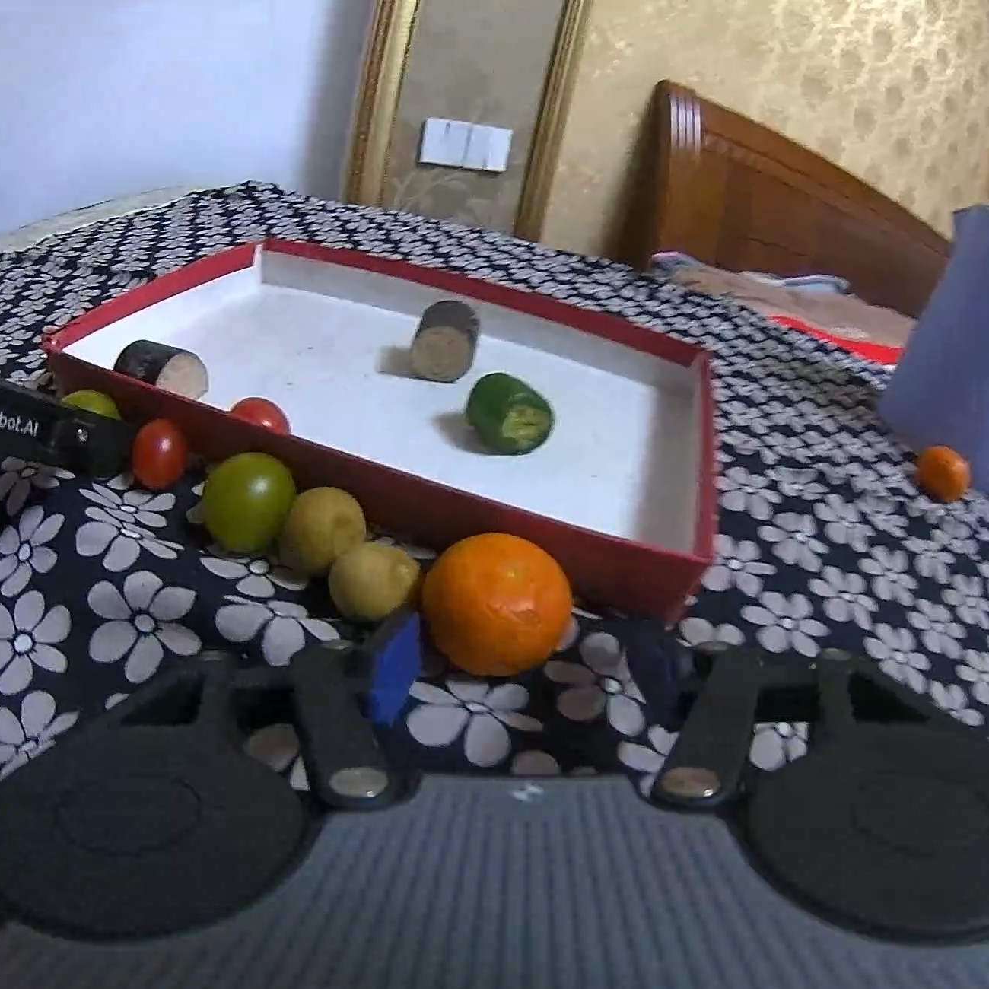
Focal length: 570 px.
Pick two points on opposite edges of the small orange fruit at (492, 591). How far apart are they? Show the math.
Real span ≈ 4.0 cm
Edge pixels: (472, 536), (522, 670)
Apparent span = √((522 − 472)² + (670 − 536)²) = 143 px
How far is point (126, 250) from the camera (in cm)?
42.3
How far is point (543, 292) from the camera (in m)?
0.48
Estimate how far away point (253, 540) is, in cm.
17.1
